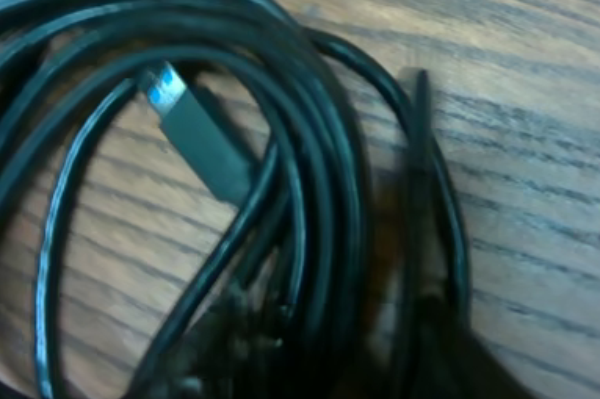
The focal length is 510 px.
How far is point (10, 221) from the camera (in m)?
0.130
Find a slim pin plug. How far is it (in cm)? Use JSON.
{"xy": [196, 125], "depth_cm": 12.3}
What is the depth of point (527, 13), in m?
0.123
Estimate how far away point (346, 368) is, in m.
0.109
